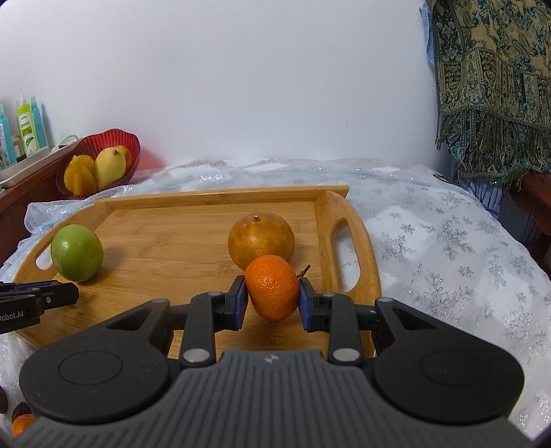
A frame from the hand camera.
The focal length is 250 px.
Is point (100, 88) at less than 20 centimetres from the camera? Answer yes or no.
no
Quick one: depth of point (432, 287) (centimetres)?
19 centimetres
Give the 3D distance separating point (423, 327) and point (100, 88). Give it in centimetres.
80 centimetres
